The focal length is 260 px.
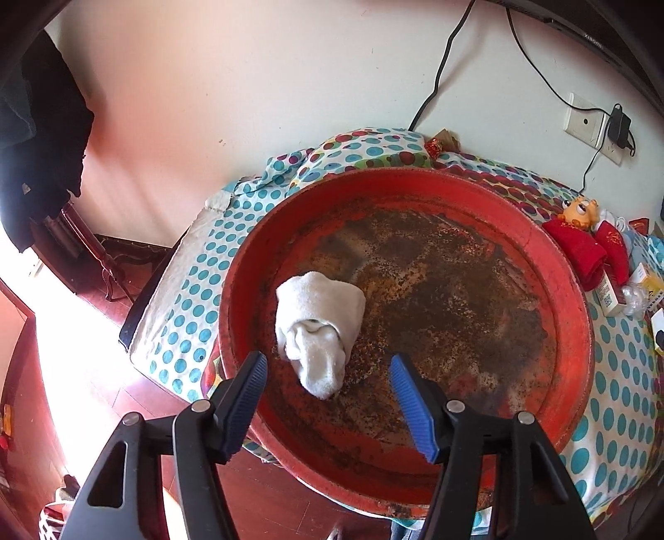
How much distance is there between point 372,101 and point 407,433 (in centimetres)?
47.7

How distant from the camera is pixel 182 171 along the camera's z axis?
62.6cm

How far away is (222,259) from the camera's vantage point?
0.464 meters

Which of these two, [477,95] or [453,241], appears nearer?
[453,241]

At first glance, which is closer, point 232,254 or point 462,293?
point 462,293

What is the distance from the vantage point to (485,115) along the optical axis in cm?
29.7

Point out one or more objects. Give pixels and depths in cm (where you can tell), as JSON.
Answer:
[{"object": "big red tray", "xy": [574, 299]}, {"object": "rolled-up white sock", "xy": [317, 327], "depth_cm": 15.1}, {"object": "small orange toy", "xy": [579, 212]}, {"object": "polka-dot cloth", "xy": [194, 270], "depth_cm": 45.6}]

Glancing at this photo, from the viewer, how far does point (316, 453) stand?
137 mm

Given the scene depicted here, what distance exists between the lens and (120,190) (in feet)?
2.593

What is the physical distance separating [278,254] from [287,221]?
34 millimetres

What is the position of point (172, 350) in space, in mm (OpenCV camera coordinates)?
(-256, 104, 355)

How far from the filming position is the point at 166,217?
852 mm

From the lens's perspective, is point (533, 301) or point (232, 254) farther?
point (232, 254)

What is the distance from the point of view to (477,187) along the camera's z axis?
239 millimetres

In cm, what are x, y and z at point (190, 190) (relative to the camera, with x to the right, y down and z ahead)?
(-43.7, -30.7, 68.8)

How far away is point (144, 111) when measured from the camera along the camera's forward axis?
456 mm

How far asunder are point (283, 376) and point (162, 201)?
925 millimetres

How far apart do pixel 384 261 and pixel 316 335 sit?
11.7cm
